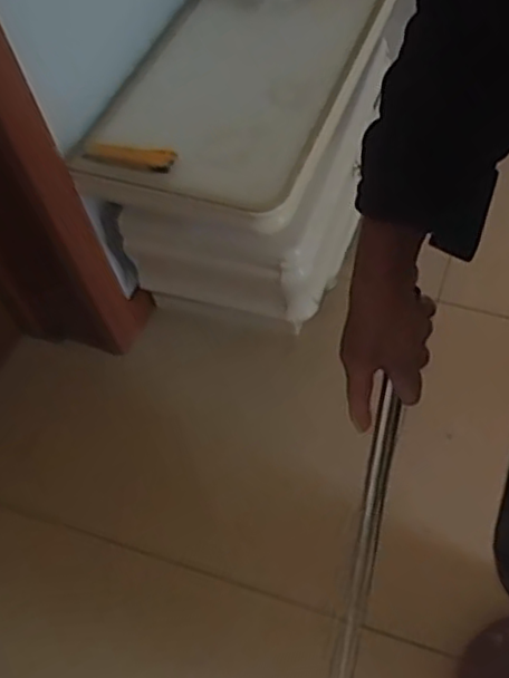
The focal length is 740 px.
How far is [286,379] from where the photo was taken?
136.6 cm

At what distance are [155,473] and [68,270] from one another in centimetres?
39.7

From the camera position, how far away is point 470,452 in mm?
1225

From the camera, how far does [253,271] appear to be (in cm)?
118.4

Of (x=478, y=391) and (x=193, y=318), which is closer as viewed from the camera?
(x=478, y=391)

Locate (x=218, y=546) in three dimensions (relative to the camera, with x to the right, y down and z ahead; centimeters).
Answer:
(-5.4, 33.4, 125.4)

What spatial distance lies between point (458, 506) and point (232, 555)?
1.218 feet

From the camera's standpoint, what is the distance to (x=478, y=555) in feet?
3.770

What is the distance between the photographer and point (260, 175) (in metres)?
1.058

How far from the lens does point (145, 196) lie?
1085 millimetres

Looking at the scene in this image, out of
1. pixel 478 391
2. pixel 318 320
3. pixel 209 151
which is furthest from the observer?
pixel 318 320

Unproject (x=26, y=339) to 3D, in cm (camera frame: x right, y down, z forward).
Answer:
(-40.9, -0.4, 141.0)

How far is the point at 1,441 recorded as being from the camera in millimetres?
1367

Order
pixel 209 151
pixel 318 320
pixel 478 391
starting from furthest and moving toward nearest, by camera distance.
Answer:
pixel 318 320, pixel 478 391, pixel 209 151

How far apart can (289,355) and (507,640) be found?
0.593m

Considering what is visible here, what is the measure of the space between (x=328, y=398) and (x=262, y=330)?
18.9 centimetres

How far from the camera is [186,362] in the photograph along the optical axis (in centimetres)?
141.4

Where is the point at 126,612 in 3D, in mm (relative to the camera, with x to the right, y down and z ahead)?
(-193, 424, 1237)

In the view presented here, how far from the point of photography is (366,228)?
489 mm

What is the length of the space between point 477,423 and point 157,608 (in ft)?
1.937

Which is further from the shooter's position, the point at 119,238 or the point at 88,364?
the point at 88,364

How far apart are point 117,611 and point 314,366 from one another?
0.508 metres

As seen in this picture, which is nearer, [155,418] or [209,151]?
[209,151]
